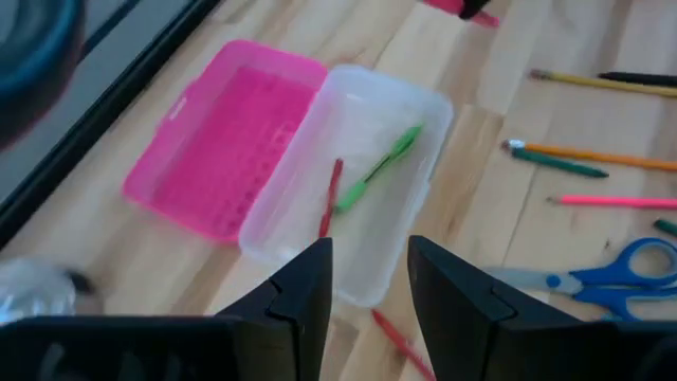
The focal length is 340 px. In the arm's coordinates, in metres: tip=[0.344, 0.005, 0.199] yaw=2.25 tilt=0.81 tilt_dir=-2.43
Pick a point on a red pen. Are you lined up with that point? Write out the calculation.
Red pen: at (386, 326)
Going straight down, the gripper lands at: (361, 323)
Gap right in the image ≈ 0.021 m
Gap up in the image ≈ -0.003 m
Image right, in the arm's axes = (cos(yaw), sin(yaw)) = (cos(2.25), sin(2.25)) = (-0.628, 0.778)
Image up, in the arm's axes = (-sin(yaw), cos(yaw)) = (-0.778, -0.628)
Move = gap right × image right + gap up × image up = 0.021 × (-0.628, 0.778) + (-0.003) × (-0.778, -0.628) = (-0.011, 0.018) m
New position = tip + move = (0.344, 0.005) + (-0.011, 0.018) = (0.333, 0.023) m
Distance to move = √((-0.011)² + 0.018²) = 0.021 m
Lined up (within 0.02 m)? 0.021 ≥ 0.02, so no
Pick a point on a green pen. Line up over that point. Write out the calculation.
Green pen: at (403, 144)
Going straight down, the gripper lands at: (361, 323)
Gap right in the image ≈ 0.047 m
Gap up in the image ≈ 0.168 m
Image right, in the arm's axes = (cos(yaw), sin(yaw)) = (cos(2.25), sin(2.25)) = (-0.628, 0.778)
Image up, in the arm's axes = (-sin(yaw), cos(yaw)) = (-0.778, -0.628)
Move = gap right × image right + gap up × image up = 0.047 × (-0.628, 0.778) + 0.168 × (-0.778, -0.628) = (-0.160, -0.069) m
New position = tip + move = (0.344, 0.005) + (-0.160, -0.069) = (0.184, -0.064) m
Distance to move = √((-0.160)² + (-0.069)²) = 0.174 m
Already lined up (within 0.02 m)? 0.174 ≥ 0.02, so no
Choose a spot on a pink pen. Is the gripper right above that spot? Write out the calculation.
Pink pen: at (567, 200)
Going straight down, the gripper lands at: (361, 323)
Gap right in the image ≈ 0.196 m
Gap up in the image ≈ 0.105 m
Image right, in the arm's axes = (cos(yaw), sin(yaw)) = (cos(2.25), sin(2.25)) = (-0.628, 0.778)
Image up, in the arm's axes = (-sin(yaw), cos(yaw)) = (-0.778, -0.628)
Move = gap right × image right + gap up × image up = 0.196 × (-0.628, 0.778) + 0.105 × (-0.778, -0.628) = (-0.205, 0.087) m
New position = tip + move = (0.344, 0.005) + (-0.205, 0.087) = (0.139, 0.092) m
Distance to move = √((-0.205)² + 0.087²) = 0.223 m
Lined up (within 0.02 m)? 0.223 ≥ 0.02, so no
